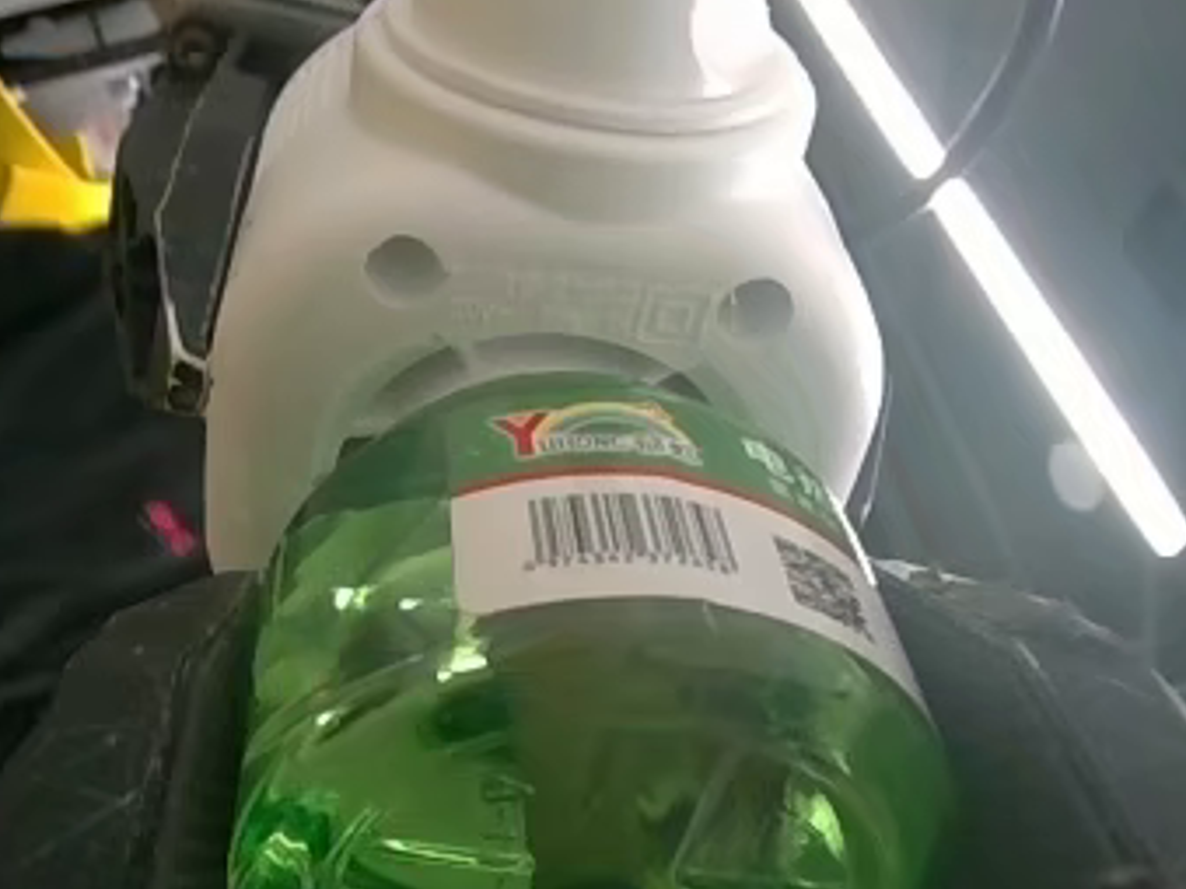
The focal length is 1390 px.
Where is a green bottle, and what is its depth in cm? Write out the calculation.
Location: (596, 778)
Opposite edges: (254, 702), (945, 789)
Apparent size = sqrt((945 - 254)^2 + (789 - 702)^2) = 696 px
Physical size ≈ 3.9 cm
Distance = focal length * physical size / apparent size = 1390 * 3.9 / 696 = 7.8 cm
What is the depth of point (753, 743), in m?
0.072
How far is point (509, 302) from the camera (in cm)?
10.2
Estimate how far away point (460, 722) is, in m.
0.077
